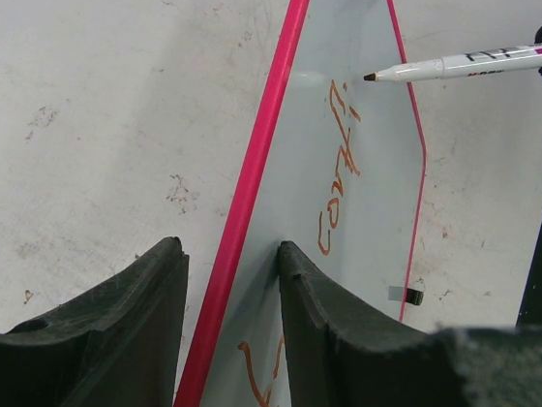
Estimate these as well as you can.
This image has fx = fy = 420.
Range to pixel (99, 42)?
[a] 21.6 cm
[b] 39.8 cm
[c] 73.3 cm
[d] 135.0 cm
[b]
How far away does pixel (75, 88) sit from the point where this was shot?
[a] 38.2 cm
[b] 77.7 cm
[a]
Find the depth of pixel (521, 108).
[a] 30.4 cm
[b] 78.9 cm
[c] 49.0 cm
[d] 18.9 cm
[c]
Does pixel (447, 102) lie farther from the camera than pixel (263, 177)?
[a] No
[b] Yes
[b]
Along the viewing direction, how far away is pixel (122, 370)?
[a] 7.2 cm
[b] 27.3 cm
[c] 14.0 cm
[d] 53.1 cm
[a]
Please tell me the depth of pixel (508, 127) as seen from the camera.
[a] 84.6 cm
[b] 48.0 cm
[b]
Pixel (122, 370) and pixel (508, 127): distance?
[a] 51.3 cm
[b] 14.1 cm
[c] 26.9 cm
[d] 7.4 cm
[a]
